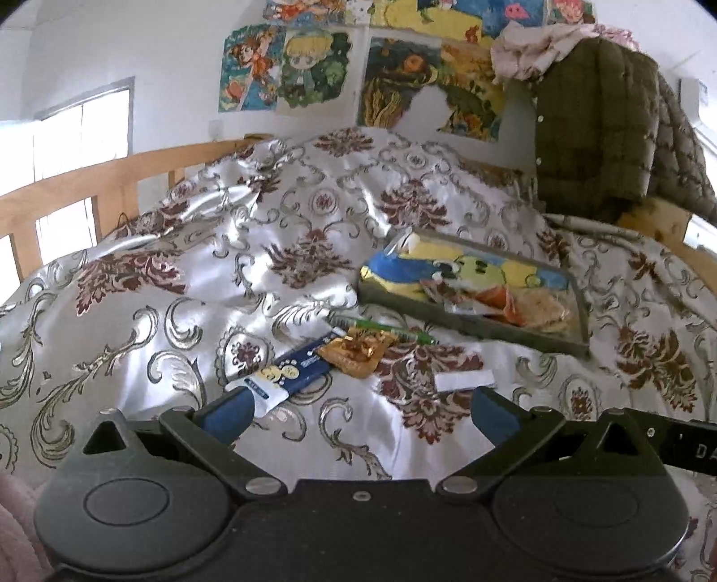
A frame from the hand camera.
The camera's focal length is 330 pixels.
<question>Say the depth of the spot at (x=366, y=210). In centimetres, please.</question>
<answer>67.9 centimeters</answer>
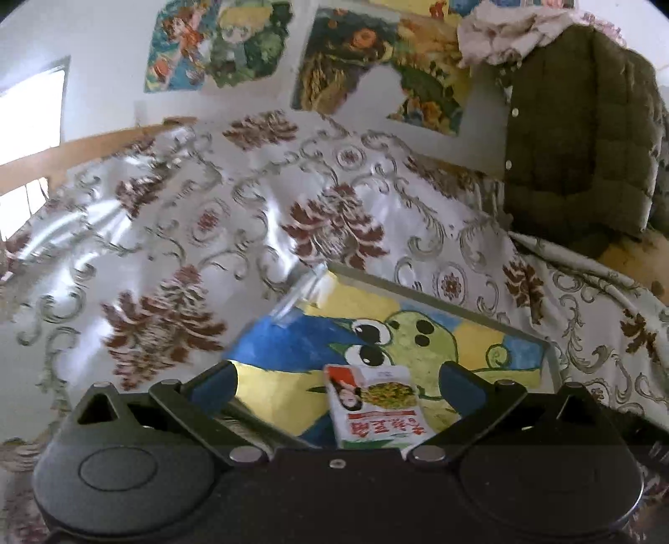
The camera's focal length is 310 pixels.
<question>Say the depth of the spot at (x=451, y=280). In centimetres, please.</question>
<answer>47.8 centimeters</answer>
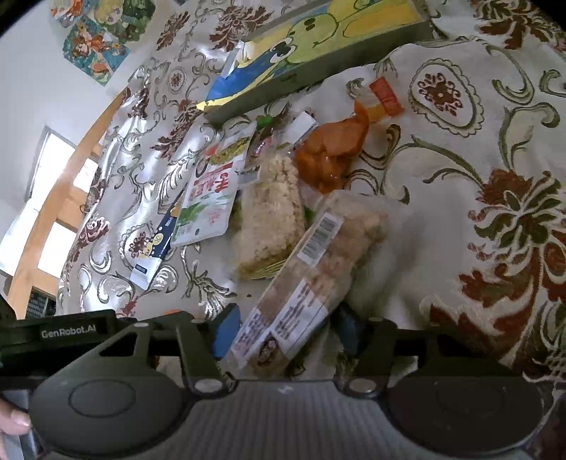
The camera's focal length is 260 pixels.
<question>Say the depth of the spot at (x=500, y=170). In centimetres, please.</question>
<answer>12.3 centimeters</answer>
